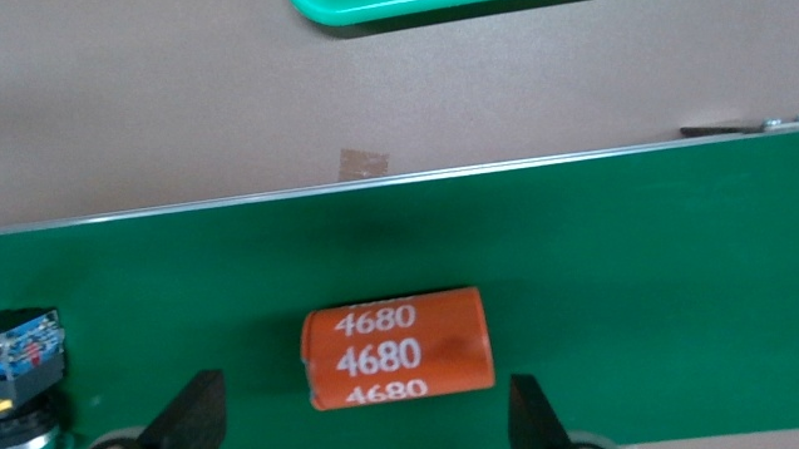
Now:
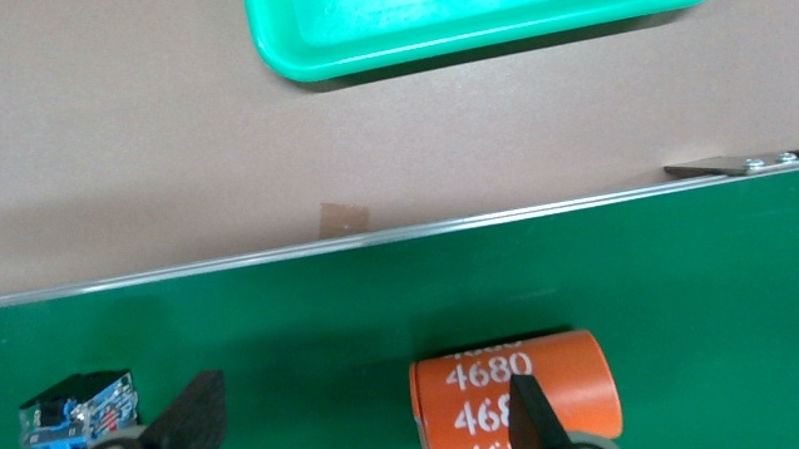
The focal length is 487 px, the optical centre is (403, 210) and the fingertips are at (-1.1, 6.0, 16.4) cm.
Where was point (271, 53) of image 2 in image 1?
out of view
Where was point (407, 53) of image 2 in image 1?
[432, 0]
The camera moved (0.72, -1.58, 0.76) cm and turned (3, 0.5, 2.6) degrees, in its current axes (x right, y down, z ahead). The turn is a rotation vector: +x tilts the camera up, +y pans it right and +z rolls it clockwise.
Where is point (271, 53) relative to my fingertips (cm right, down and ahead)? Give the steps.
Same point in image 1: out of view, so can't triangulate
Estimated depth ≈ 25.4 cm
Right of the camera = (x - centre x) × depth / focal length = (271 - 403) × 25.4 / 487 = -6.9 cm
Down from the camera = (y - centre y) × depth / focal length = (53 - 210) × 25.4 / 487 = -8.2 cm
From the fingertips = (right, down, depth) - fingertips = (-6.9, -8.2, 25.4) - (-1.1, 6.0, 16.4) = (-5.8, -14.2, 9.0) cm
Between the fingers? no
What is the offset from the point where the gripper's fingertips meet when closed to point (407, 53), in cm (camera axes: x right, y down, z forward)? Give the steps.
Same point in image 1: (432, 0)
Lens distortion: small
Corrected for the turn = (432, 0) rotated by (-3, -0.5, -2.6) degrees = (418, 29)
Parallax in y = 29 - 53 = -24 px
Pixels from centre = 29 - 210 = -181 px
Depth = (focal length × move down - pixels from centre × move ahead) / parallax = (487 × (-1.58) - (-181) × 0.76) / (-24) = (-769.46 - (-137.56)) / (-24) = -631.9 / (-24) = 26.3 cm
Right of the camera = (x - centre x) × depth / focal length = (407 - 403) × 26.3 / 487 = 0.2 cm
Down from the camera = (y - centre y) × depth / focal length = (53 - 210) × 26.3 / 487 = -8.5 cm
From the fingertips = (right, down, depth) - fingertips = (0.2, -8.5, 26.3) - (-1.1, 6.0, 16.4) = (1.3, -14.5, 9.9) cm
Between the fingers? no
